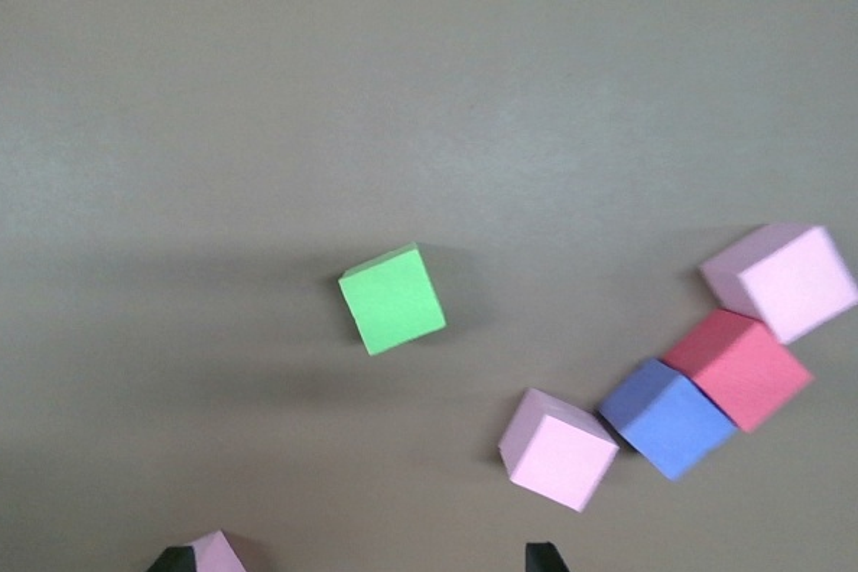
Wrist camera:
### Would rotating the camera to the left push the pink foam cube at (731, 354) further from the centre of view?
Yes.

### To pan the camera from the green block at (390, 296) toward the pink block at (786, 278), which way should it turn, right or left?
Right.

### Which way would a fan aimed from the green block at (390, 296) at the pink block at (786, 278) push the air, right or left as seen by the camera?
Right.

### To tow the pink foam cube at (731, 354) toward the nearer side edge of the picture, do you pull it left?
No.

